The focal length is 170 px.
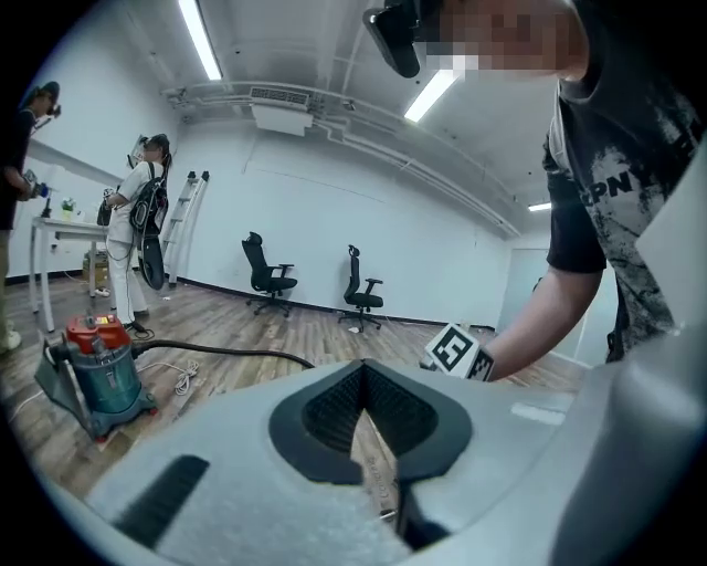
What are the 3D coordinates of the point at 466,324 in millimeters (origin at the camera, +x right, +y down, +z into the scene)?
(2347, 978, 3277)

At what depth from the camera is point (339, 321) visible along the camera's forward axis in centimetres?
245.9

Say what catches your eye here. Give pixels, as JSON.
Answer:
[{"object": "vacuum cleaner", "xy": [98, 370]}]

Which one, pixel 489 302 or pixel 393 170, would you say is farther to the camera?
pixel 489 302

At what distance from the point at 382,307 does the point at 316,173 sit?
269.7 centimetres

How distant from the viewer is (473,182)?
10.222 feet

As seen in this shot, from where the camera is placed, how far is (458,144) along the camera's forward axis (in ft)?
8.358

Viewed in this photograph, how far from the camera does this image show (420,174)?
2602 mm

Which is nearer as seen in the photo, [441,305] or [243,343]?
[243,343]

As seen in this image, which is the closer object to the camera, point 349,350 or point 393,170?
point 349,350

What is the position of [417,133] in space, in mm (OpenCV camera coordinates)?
(1034, -2697, 2389)

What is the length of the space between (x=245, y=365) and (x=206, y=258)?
234.4 centimetres

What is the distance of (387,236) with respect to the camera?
2979mm

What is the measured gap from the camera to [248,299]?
2.403 metres

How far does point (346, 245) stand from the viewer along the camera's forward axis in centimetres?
280.4

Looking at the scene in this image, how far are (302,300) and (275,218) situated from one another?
4.659ft

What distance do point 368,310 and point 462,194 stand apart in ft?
9.576

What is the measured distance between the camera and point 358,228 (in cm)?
282.9
